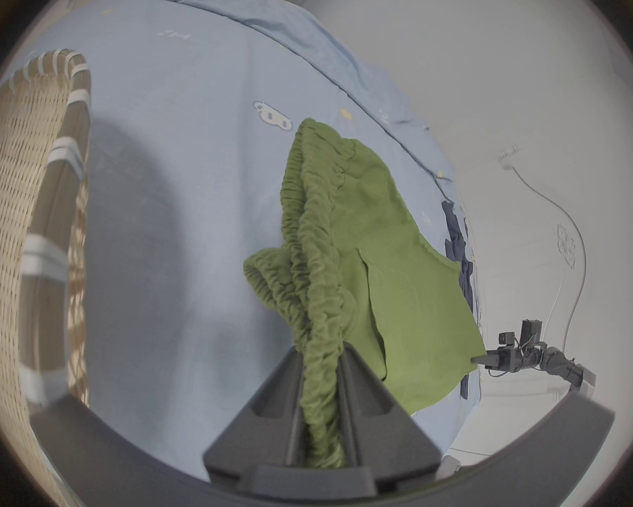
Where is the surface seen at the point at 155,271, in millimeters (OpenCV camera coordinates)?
(-96, 11, 86)

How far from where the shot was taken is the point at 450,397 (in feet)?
1.058

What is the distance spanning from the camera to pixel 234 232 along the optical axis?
0.404 ft

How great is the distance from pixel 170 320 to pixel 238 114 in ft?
0.615

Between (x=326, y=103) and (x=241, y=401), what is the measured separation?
0.395 meters

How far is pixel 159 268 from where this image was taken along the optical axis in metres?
0.088

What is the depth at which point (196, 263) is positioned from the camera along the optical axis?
10.3cm

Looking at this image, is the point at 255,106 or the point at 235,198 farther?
the point at 255,106

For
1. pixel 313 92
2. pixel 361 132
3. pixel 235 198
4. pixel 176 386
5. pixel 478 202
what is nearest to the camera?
pixel 176 386

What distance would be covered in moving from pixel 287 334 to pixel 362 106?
490mm

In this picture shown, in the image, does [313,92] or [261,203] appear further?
[313,92]

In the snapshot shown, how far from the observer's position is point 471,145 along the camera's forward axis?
3.161 feet

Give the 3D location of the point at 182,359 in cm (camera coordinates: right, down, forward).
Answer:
(-8.0, 6.2, 8.3)

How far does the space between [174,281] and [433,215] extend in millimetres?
575

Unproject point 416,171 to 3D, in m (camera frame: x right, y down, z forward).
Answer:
(0.300, -0.248, 0.475)

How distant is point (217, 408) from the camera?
0.084 metres

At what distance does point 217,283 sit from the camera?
0.108m

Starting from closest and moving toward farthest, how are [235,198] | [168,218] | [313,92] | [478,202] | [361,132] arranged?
[168,218]
[235,198]
[313,92]
[361,132]
[478,202]

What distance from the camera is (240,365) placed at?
0.337 ft

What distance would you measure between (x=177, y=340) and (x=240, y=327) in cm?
4.0

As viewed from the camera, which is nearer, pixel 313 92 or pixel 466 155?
pixel 313 92

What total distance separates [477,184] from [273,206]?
136.2cm

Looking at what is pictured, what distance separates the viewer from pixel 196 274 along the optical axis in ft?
0.333
